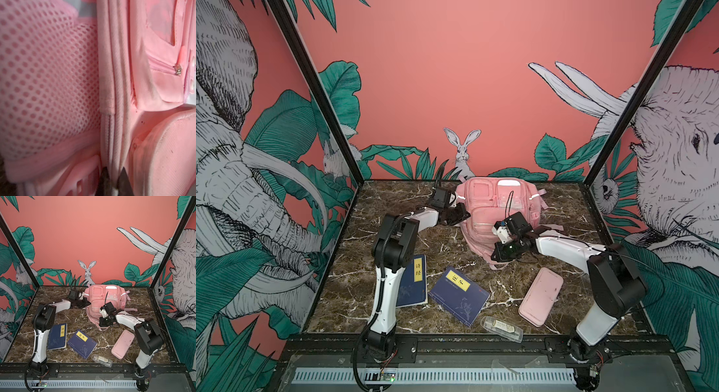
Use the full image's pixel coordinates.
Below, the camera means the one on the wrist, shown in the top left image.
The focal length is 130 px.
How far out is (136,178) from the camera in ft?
0.339

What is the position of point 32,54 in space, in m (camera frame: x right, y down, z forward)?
(-0.027, -0.017, 0.059)

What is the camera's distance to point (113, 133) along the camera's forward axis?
7.7 cm

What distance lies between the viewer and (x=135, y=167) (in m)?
0.103

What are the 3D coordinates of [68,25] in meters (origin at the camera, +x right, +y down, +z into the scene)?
(-0.014, -0.033, 0.066)

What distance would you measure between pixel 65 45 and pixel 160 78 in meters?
0.074

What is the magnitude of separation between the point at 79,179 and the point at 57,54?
0.217 ft

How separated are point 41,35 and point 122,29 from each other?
1.60 inches

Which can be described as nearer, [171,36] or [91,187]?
[91,187]

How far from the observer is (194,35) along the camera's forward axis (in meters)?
0.143

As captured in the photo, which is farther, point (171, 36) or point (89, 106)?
point (171, 36)

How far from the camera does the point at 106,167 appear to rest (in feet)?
0.264

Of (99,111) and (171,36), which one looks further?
(171,36)

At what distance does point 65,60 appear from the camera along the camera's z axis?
6.8cm

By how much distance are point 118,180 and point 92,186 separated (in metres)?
0.018

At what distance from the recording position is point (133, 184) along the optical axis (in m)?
0.104

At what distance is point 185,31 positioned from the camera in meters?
0.131
